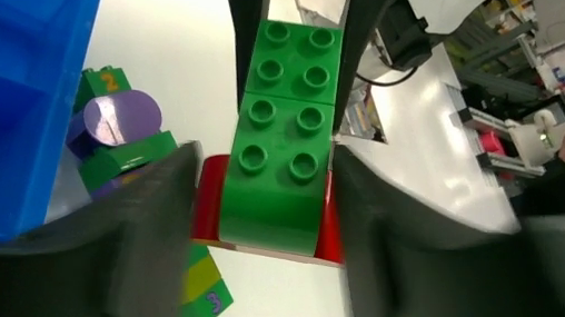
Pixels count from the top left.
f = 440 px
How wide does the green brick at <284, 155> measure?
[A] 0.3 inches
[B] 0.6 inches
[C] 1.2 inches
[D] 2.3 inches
[C]
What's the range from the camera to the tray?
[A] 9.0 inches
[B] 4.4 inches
[A]
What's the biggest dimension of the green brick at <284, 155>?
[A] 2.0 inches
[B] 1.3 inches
[A]
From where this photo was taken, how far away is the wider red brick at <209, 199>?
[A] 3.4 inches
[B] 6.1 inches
[B]
